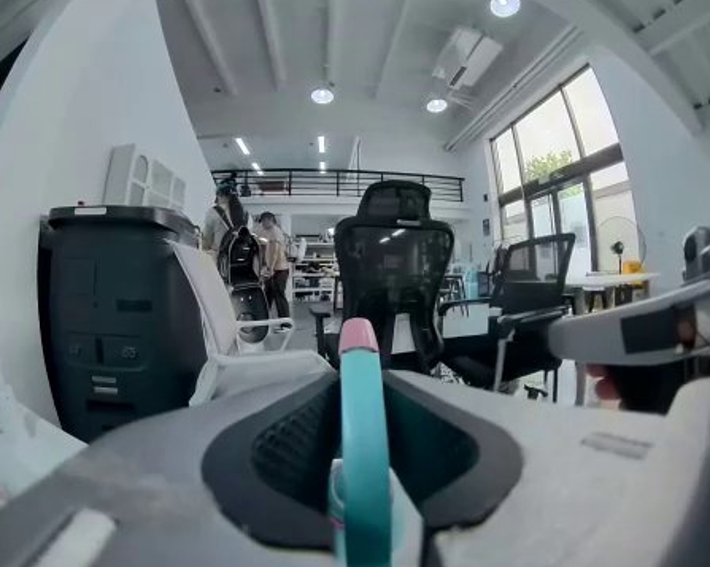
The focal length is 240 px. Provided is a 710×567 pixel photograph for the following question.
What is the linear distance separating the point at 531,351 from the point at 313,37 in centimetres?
601.7

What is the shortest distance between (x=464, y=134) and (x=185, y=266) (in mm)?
6342

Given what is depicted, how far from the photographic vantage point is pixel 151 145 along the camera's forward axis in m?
1.72

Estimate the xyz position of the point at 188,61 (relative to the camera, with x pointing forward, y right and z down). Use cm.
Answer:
(323.6, -374.4, -481.8)

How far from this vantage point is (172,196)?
2.12 metres

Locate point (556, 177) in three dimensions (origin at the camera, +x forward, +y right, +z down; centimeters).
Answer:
(347.8, 385.9, -187.5)

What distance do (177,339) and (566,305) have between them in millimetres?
1497

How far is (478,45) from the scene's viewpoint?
108.39 inches

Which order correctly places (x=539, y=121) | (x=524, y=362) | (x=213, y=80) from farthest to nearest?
(x=213, y=80)
(x=539, y=121)
(x=524, y=362)

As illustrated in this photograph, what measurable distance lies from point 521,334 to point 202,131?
714.0 cm

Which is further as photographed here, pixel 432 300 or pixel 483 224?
pixel 483 224

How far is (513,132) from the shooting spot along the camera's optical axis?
4160 mm

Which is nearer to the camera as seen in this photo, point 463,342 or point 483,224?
point 463,342

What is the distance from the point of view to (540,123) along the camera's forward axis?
11.480 ft

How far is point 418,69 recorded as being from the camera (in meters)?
3.89

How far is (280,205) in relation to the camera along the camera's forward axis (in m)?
5.24

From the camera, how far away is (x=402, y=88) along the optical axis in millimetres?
4488
